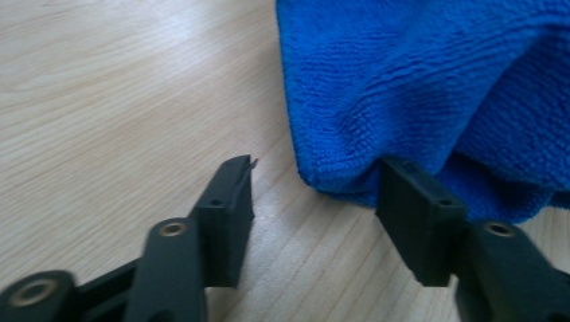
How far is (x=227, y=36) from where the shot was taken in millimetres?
163

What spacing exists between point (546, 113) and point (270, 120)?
0.098m

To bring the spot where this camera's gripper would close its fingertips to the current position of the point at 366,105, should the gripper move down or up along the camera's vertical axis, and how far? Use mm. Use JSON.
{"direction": "up", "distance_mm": 27}

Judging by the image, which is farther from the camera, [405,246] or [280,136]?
[280,136]

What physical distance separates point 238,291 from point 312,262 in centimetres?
2.7

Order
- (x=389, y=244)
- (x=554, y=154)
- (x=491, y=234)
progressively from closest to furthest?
(x=491, y=234), (x=554, y=154), (x=389, y=244)

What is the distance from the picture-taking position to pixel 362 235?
0.113 meters

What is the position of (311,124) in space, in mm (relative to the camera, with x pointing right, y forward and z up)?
(9, 107, 14)

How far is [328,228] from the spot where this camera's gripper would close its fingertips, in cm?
2.0

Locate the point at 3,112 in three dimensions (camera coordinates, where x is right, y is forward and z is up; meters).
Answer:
(-0.116, 0.120, 0.020)

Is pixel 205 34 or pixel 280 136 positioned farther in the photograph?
pixel 205 34

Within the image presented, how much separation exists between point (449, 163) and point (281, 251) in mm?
69

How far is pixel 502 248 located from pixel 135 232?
0.106 meters

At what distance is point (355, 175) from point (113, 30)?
14.9cm

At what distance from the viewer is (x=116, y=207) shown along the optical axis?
0.106 m

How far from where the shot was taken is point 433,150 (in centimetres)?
8.7

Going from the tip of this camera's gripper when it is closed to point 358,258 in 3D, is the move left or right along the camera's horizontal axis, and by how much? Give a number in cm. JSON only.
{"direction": "right", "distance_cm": 1.7}

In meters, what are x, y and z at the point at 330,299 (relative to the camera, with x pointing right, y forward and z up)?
(0.015, 0.099, -0.047)

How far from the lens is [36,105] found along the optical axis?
123 millimetres

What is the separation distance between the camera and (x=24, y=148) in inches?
4.43

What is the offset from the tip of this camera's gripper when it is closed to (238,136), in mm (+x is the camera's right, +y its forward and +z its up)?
(-30, 15, 18)

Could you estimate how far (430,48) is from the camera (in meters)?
0.091

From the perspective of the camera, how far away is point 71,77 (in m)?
0.134

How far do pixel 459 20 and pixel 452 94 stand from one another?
0.022 meters

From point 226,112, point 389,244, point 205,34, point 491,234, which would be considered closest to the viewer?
point 491,234

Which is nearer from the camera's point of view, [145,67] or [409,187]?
[409,187]

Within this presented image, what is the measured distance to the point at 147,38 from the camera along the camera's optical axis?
15.4cm
